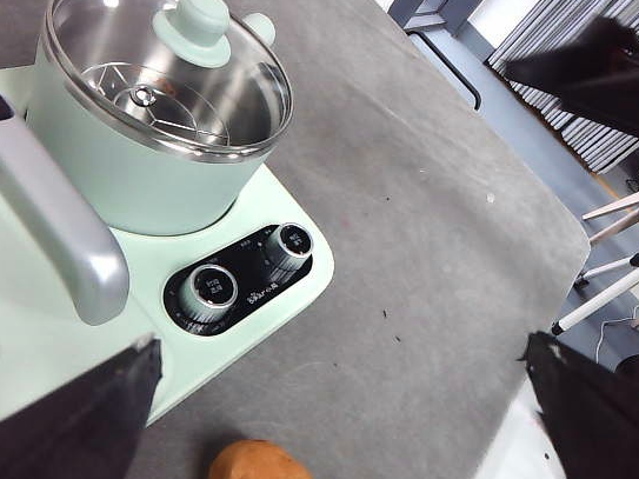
<question>hey which is further back, the point at x=347, y=157 or the steamer at x=137, y=175
Answer in a sentence.</question>
<answer>The point at x=347, y=157 is further.</answer>
<question>I'd like the distance from the camera to the point at x=37, y=33. Tell me briefly.</question>
<answer>Depth: 49.5 centimetres.</answer>
<question>Camera distance of the lid at x=168, y=65? Tell me briefly.</question>
<answer>Somewhere near 34.4 centimetres.</answer>
<question>In this picture, how far from the camera is the point at x=135, y=232? Tell me briefly.</question>
<answer>Roughly 36.1 centimetres.</answer>
